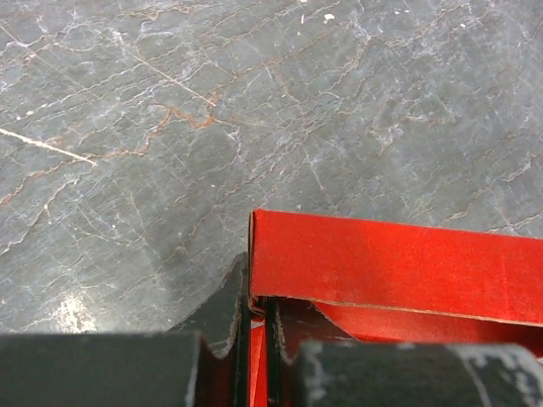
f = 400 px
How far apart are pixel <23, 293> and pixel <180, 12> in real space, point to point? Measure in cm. 21.2 cm
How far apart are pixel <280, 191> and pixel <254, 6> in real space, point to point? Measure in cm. 14.2 cm
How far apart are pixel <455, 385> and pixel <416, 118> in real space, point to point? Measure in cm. 32.3 cm
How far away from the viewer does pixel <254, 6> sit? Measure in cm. 30.0 cm
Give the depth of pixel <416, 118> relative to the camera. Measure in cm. 32.6 cm
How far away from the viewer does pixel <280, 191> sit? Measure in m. 0.282 m
